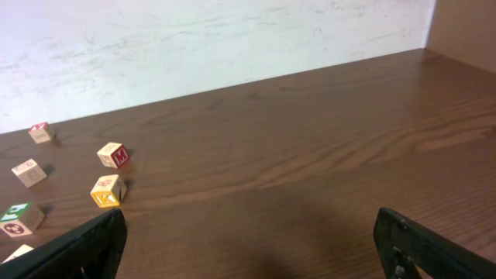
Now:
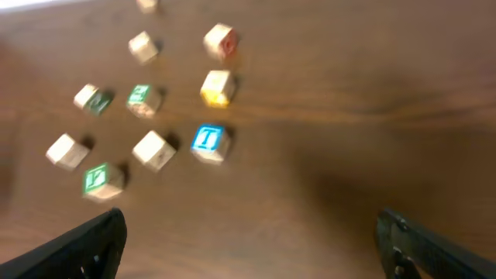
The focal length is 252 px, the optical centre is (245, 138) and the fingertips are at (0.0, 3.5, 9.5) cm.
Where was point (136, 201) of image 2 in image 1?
out of view
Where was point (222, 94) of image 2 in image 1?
[111, 195]
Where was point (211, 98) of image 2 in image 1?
[101, 202]
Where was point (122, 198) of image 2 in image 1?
out of view
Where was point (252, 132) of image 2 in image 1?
[143, 223]
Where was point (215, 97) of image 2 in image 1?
[105, 199]
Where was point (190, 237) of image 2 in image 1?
out of view
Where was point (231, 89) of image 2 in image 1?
[122, 191]
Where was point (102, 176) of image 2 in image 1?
out of view
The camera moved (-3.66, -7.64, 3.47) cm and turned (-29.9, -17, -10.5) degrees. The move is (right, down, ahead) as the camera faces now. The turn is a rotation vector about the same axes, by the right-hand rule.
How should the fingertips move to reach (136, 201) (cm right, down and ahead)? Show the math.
Match in image 1: out of view, so can't triangulate
Estimated depth ≈ 29.8 cm
Right of the camera = (x - centre x) * depth / focal length = (136 - 245) * 29.8 / 252 = -12.9 cm
Down from the camera = (y - centre y) * depth / focal length = (201 - 138) * 29.8 / 252 = 7.5 cm
Offset = (right, down, depth) - fingertips = (-12.9, 7.5, 29.8) - (0.0, 3.5, 9.5) = (-12.9, 4.0, 20.3) cm
Between the fingers? no
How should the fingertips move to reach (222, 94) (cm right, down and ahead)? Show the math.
Match in image 1: (111, 195)
Lens distortion: small
Without the rotation = (111, 195) rotated by (29.9, 17, 10.5) degrees = (198, 43)
Shift in y = 43 - 94 = -51 px
Pixels from centre = 43 - 138 = -95 px
Depth = (focal length * move down - pixels from centre * move ahead) / shift = (252 * (-7.64) - (-95) * 3.47) / (-51) = (-1925.28 - (-329.65)) / (-51) = -1595.63 / (-51) = 31.3 cm
Right of the camera = (x - centre x) * depth / focal length = (222 - 245) * 31.3 / 252 = -2.9 cm
Down from the camera = (y - centre y) * depth / focal length = (94 - 138) * 31.3 / 252 = -5.5 cm
Offset = (right, down, depth) - fingertips = (-2.9, -5.5, 31.3) - (0.0, 3.5, 9.5) = (-2.9, -9.0, 21.8) cm
Between the fingers? no
